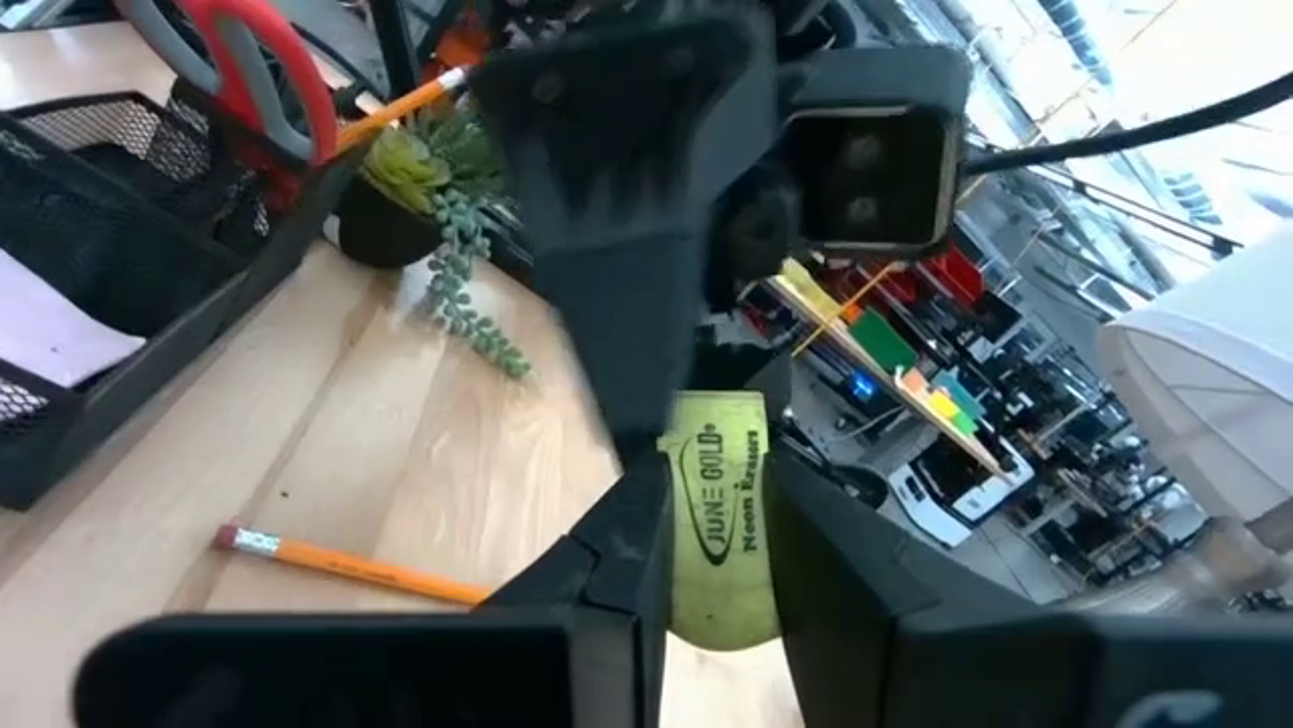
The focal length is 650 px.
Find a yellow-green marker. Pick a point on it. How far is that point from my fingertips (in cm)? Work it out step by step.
Where the fingertips would meet: at (713, 478), depth ≈ 10.9 cm
Yellow-green marker: at (712, 486), depth ≈ 10.0 cm
Ahead = object depth - fingertip depth = 10.0 - 10.9 = -0.9 cm
Right of the fingertips ≈ -0.1 cm
Down from the fingertips ≈ 0.0 cm
Distance = √(ahead² + right² + down²) = √((-0.9)² + (-0.1)² + 0.0²) = 0.9 cm
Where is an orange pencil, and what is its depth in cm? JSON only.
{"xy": [346, 567], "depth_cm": 25.1}
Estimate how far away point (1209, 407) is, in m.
0.41
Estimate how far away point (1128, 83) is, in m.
3.69
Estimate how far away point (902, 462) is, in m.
4.09
